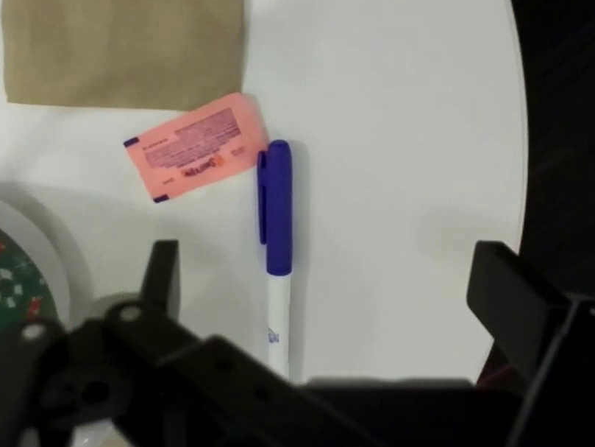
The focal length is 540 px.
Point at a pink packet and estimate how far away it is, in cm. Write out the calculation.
Pixel: (199, 149)
Edges: (139, 174), (260, 122)
Apparent size = √((260 − 139)² + (174 − 122)²) = 132 px
Physical size ≈ 6.2 cm
Distance from the camera = focal length × physical size / apparent size = 540 × 6.2 / 132 = 25.4 cm
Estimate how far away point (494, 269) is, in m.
0.145
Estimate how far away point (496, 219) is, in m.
0.249
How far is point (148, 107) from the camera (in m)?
0.247
